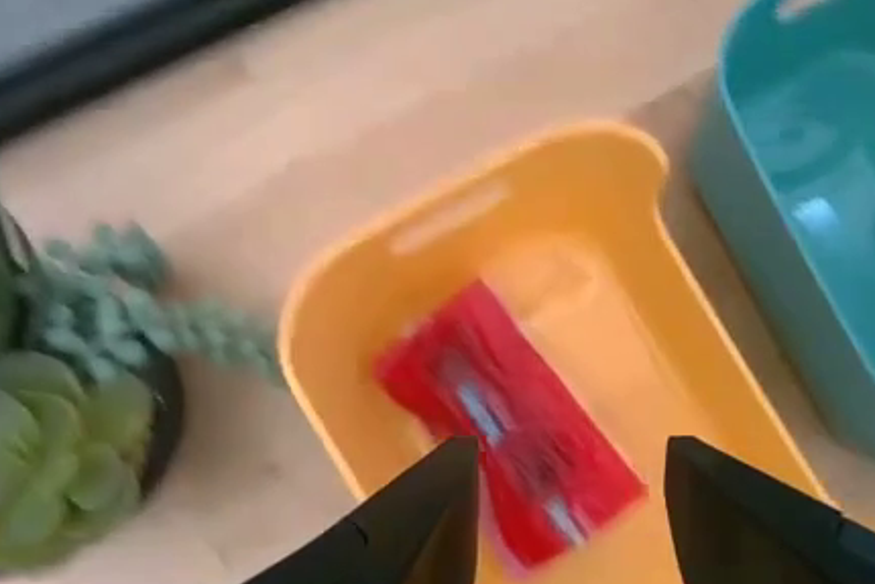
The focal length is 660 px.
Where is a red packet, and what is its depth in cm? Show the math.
Pixel: (509, 422)
Endpoints: (421, 324), (589, 537)
Apparent size = √((589 − 421)² + (537 − 324)²) = 271 px
True size ≈ 10.8 cm
Depth = focal length × true size ÷ apparent size = 660 × 10.8 ÷ 271 = 26.3 cm
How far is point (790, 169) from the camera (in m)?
0.301
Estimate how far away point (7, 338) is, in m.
0.200
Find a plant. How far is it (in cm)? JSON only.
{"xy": [11, 367], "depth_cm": 19.9}
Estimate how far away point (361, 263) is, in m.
0.218
